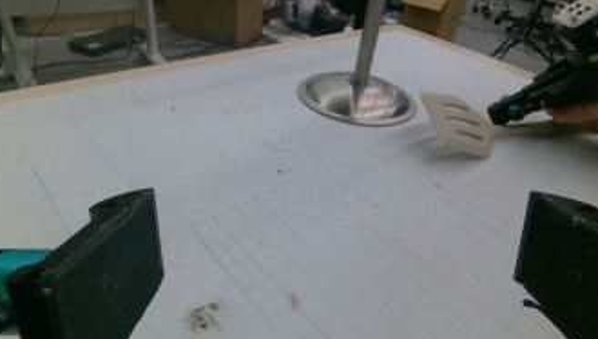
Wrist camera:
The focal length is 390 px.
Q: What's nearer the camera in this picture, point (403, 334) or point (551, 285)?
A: Point (551, 285)
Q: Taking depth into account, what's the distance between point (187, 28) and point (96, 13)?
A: Roughly 19.7 inches
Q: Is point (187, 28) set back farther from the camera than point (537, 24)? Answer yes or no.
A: No
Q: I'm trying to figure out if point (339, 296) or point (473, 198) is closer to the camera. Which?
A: Point (339, 296)
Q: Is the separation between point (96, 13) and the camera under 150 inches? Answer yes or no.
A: Yes
